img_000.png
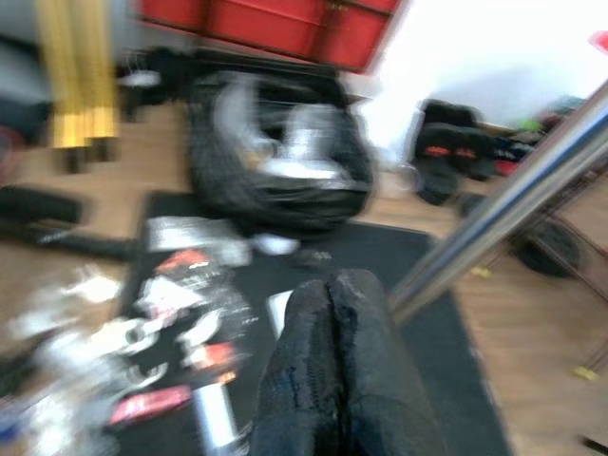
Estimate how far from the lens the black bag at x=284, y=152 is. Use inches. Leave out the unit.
39.6
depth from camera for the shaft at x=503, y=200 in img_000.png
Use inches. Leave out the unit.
6.7
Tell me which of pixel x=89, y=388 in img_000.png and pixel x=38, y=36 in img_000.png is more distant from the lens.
pixel x=38, y=36 in img_000.png
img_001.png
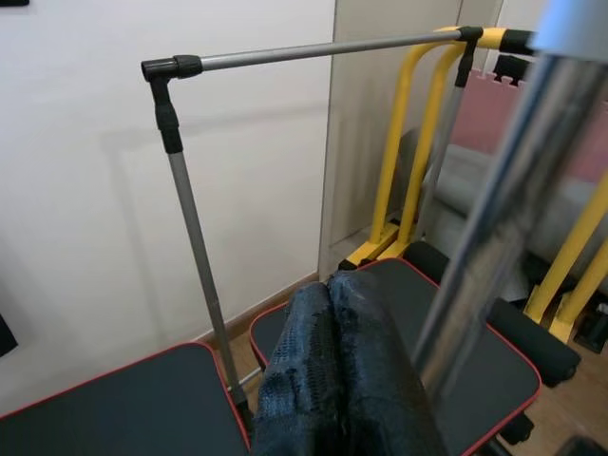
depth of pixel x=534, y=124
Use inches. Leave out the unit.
4.5
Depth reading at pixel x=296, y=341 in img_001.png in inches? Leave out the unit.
2.9
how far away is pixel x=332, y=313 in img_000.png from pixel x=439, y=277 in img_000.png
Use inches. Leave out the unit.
5.5
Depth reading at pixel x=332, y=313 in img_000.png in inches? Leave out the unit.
3.2
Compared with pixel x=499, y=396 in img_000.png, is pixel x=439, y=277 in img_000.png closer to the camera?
Yes
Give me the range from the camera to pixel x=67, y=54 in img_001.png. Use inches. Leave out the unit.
20.3
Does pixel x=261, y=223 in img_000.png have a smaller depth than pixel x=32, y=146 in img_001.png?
No
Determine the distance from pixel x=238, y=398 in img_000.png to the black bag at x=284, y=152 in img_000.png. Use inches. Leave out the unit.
23.4
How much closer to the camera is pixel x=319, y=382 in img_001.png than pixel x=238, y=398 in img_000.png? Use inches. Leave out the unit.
25.8
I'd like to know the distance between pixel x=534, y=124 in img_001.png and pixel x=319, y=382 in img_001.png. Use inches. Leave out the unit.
3.9
